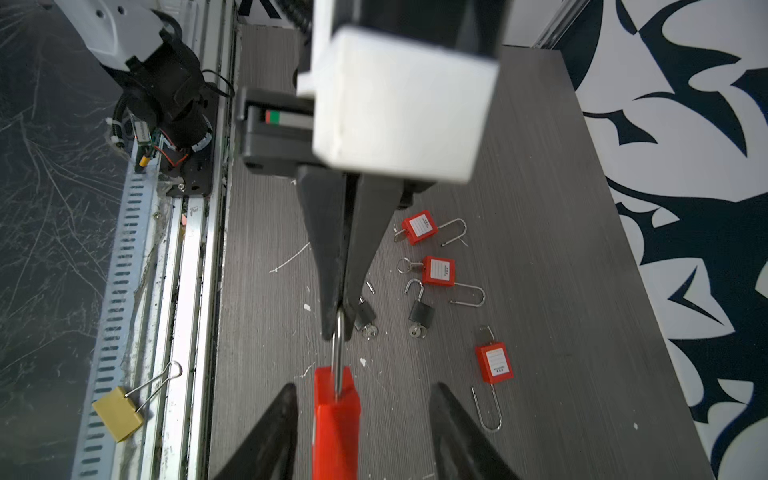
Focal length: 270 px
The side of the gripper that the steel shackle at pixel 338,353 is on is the left.
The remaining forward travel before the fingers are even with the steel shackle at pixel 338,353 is 32 mm.
